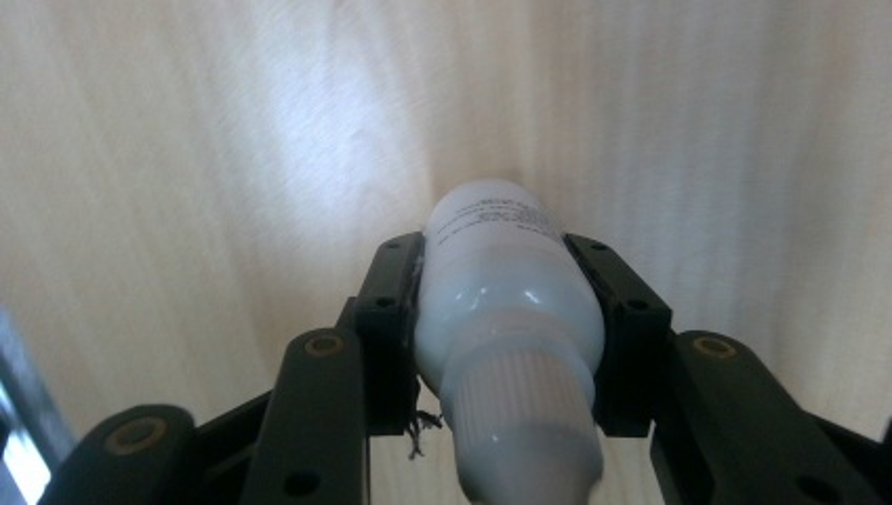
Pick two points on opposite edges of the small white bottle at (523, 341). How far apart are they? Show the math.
Real size ≈ 3.1 cm
Endpoints: (415, 341), (602, 341)
Apparent size = 602 − 415 = 187 px
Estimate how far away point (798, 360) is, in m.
0.14
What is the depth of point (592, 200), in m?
0.12
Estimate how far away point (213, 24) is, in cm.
11.1
